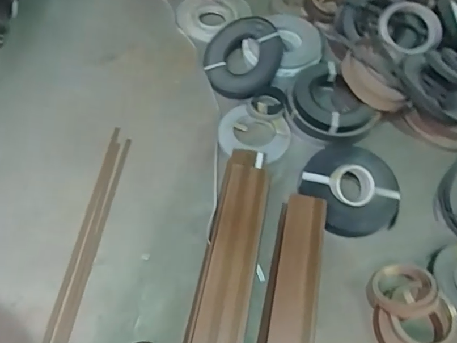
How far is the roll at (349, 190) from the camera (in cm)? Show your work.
Edges: (298, 190), (399, 190)
True size ≈ 36.3 cm
Size in pixels = 399 − 298 = 101 px
Focal length ≈ 380 px
Depth = focal length × true size ÷ size in pixels = 380 × 36.3 ÷ 101 = 136.6 cm
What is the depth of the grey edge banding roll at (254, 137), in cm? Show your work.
Edges: (218, 134), (290, 134)
True size ≈ 28.5 cm
Size in pixels = 290 − 218 = 72 px
Depth = focal length × true size ÷ size in pixels = 380 × 28.5 ÷ 72 = 150.4 cm
